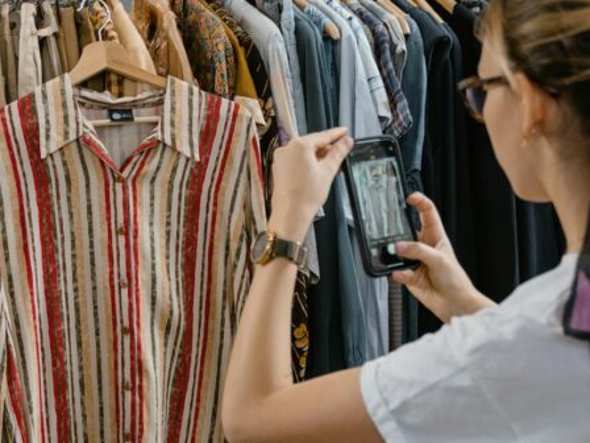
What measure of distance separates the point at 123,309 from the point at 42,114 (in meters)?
0.34

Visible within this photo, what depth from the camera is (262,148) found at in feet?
7.28

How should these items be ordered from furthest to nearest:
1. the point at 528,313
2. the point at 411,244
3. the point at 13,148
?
the point at 13,148 > the point at 411,244 > the point at 528,313

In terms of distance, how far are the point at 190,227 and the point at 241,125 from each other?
7.4 inches

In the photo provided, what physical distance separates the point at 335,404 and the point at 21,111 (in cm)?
98

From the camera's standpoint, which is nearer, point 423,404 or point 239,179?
point 423,404

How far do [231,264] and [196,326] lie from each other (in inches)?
4.7

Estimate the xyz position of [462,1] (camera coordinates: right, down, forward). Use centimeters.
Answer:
(32, -42, 245)

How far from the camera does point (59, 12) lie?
7.16ft

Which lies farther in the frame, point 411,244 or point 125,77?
point 125,77

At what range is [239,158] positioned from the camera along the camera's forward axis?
2088mm

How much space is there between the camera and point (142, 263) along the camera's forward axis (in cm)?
204

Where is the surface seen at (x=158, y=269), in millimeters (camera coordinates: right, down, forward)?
(-225, 79, 2051)

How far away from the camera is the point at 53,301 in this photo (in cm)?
202

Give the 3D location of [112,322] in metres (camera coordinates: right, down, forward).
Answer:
(-0.30, 0.17, 2.04)

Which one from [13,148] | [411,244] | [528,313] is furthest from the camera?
[13,148]

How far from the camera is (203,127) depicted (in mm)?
2067

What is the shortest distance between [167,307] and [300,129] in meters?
0.40

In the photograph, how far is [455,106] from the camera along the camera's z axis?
2337 millimetres

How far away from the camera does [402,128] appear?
2.23 meters

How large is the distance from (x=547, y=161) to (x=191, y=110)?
94 cm

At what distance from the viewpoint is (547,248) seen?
2459 millimetres
